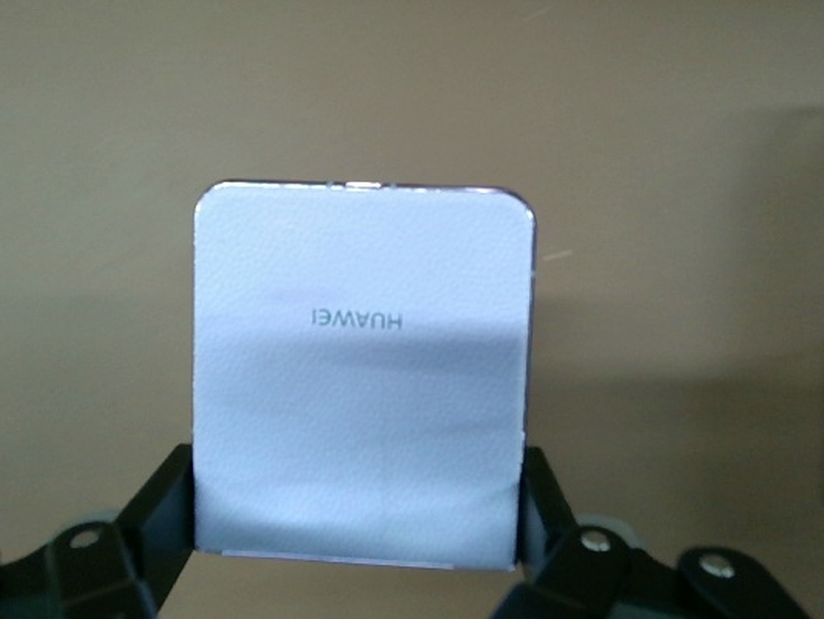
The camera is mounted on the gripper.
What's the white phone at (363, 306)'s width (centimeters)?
7.3 centimeters
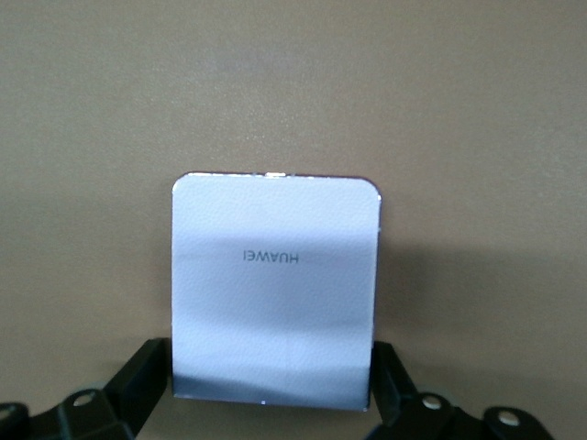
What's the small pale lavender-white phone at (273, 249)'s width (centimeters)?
7.2 centimeters
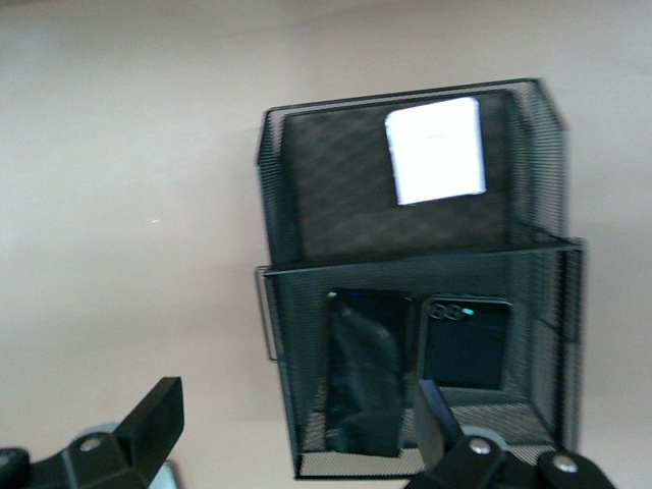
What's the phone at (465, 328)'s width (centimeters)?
6.9 centimeters
